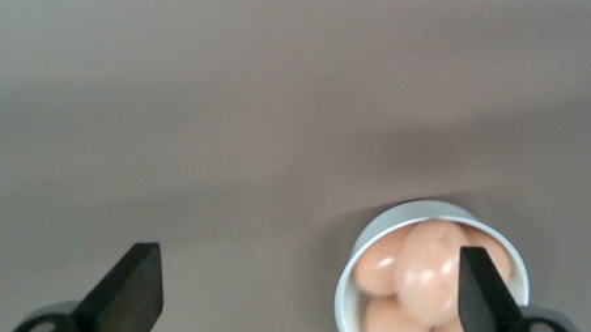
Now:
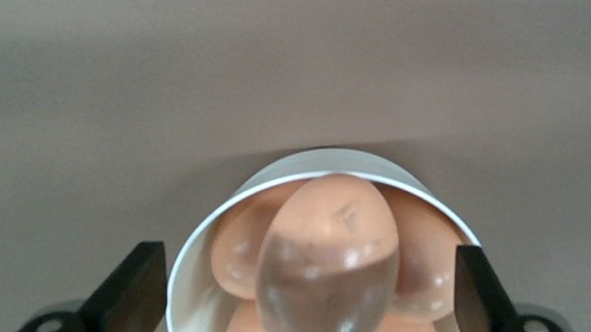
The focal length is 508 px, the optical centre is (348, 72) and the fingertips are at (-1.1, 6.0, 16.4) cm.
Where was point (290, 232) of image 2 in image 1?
[415, 253]
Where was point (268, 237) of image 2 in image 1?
[402, 257]
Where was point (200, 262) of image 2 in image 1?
[351, 275]
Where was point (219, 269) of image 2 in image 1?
[364, 278]
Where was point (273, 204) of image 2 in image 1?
[399, 239]
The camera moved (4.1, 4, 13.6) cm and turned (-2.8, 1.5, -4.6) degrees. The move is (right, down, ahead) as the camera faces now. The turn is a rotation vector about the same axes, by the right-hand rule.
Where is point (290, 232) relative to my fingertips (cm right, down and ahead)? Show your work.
In image 1: (415, 253)
Lens distortion: small
Without the rotation = (415, 253) rotated by (2.8, -1.5, 4.6) degrees = (387, 229)
Disparity in x = 387 − 290 = 97 px
Pixels from centre = 387 − 348 = 39 px
Depth = (focal length × move right − pixels from centre × move ahead) / disparity = (508 × 4.1 − 39 × 13.6) / 97 = (2082.8 − 530.4) / 97 = 1552.4 / 97 = 16.0 cm
Right of the camera = (x − centre x) × depth / focal length = (290 − 348) × 16.0 / 508 = -1.8 cm
Down from the camera = (y − centre y) × depth / focal length = (232 − 72) × 16.0 / 508 = 5.0 cm
Offset = (right, down, depth) − fingertips = (-1.8, 5.0, 16.0) − (-1.1, 6.0, 16.4) = (-0.7, -1.0, -0.4) cm
If I closed now, would that point be between the fingertips? yes
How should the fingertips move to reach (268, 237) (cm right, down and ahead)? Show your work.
In image 1: (402, 257)
Lens distortion: small
Without the rotation = (402, 257) rotated by (2.8, -1.5, 4.6) degrees = (374, 232)
Disparity in x = 374 − 268 = 106 px
Pixels from centre = 374 − 348 = 26 px
Depth = (focal length × move right − pixels from centre × move ahead) / disparity = (508 × 4.1 − 26 × 13.6) / 106 = (2082.8 − 353.6) / 106 = 1729.2 / 106 = 16.3 cm
Right of the camera = (x − centre x) × depth / focal length = (268 − 348) × 16.3 / 508 = -2.6 cm
Down from the camera = (y − centre y) × depth / focal length = (237 − 72) × 16.3 / 508 = 5.3 cm
Offset = (right, down, depth) − fingertips = (-2.6, 5.3, 16.3) − (-1.1, 6.0, 16.4) = (-1.5, -0.7, -0.1) cm
If I closed now, would that point be between the fingertips? yes
